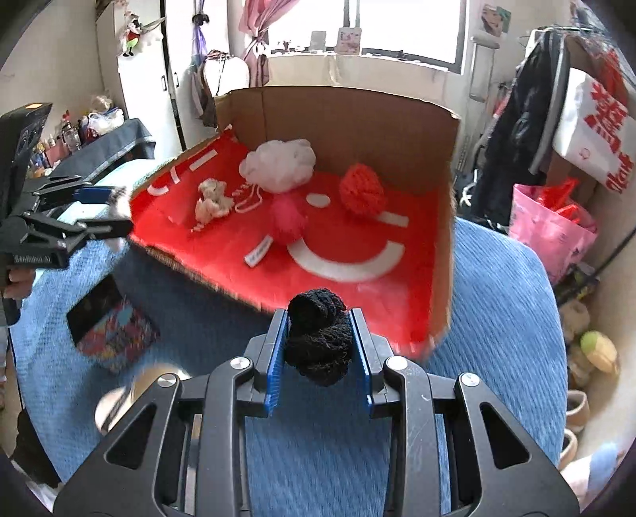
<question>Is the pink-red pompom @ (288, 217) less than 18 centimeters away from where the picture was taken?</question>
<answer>no</answer>
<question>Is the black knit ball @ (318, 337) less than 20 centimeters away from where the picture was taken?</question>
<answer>yes</answer>
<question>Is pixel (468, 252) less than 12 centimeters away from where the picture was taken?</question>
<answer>no</answer>
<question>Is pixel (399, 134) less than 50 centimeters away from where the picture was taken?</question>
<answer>yes</answer>
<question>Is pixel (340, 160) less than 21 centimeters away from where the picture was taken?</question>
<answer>no</answer>
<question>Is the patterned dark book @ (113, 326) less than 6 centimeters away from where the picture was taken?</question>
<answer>no</answer>
